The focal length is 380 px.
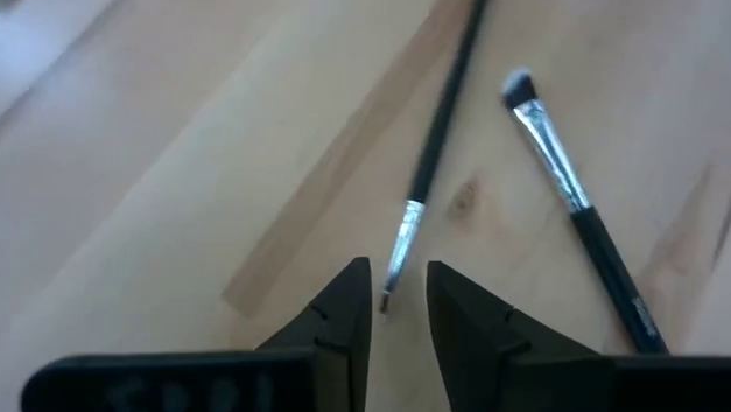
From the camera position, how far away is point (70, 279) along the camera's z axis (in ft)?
0.365

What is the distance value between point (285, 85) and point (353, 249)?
0.202 feet

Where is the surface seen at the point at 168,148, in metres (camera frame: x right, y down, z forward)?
(-0.064, -0.019, 0.123)

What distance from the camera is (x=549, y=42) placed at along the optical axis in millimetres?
142

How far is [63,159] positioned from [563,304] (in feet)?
0.543

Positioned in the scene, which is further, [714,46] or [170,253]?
[714,46]

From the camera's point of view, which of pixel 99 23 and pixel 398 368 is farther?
pixel 99 23

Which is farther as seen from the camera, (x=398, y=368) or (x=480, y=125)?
(x=480, y=125)

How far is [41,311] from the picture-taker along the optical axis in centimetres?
10.8

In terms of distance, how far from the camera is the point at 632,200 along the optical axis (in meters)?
0.128

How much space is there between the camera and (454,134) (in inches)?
5.13

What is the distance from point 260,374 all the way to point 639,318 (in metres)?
0.125

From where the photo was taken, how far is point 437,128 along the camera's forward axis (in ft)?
0.422

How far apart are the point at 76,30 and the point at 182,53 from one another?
0.123 ft

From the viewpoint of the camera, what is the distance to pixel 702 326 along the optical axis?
119 millimetres

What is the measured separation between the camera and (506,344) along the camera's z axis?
61 millimetres

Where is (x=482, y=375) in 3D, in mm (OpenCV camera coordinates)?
(21, 30, 67)

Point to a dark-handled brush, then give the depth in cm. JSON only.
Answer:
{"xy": [433, 137], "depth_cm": 12.8}
